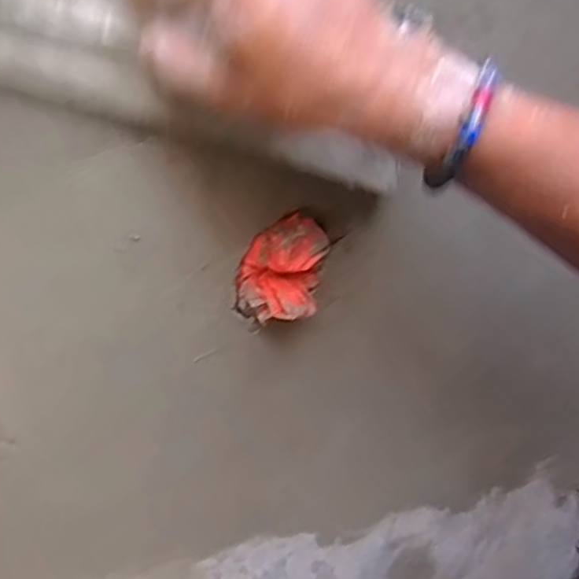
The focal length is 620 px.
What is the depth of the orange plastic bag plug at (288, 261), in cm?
40.3
